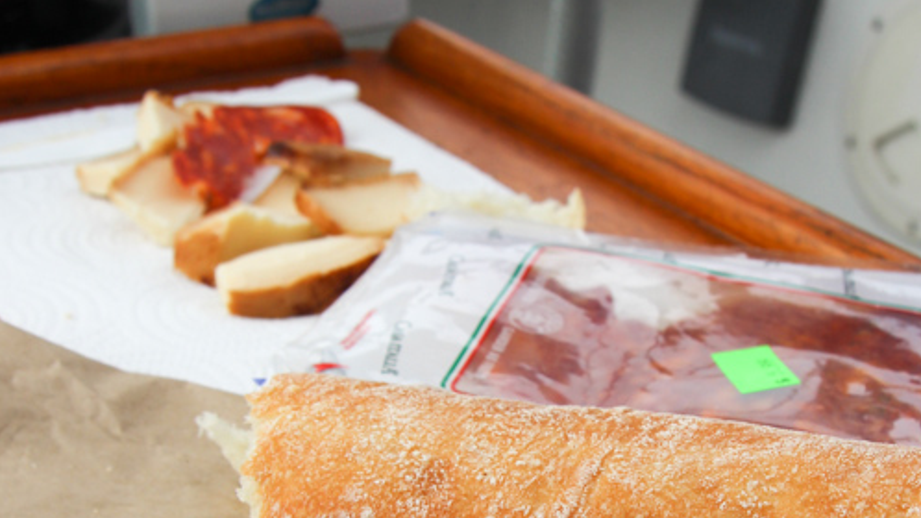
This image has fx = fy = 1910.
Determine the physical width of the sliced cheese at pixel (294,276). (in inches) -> 1.0
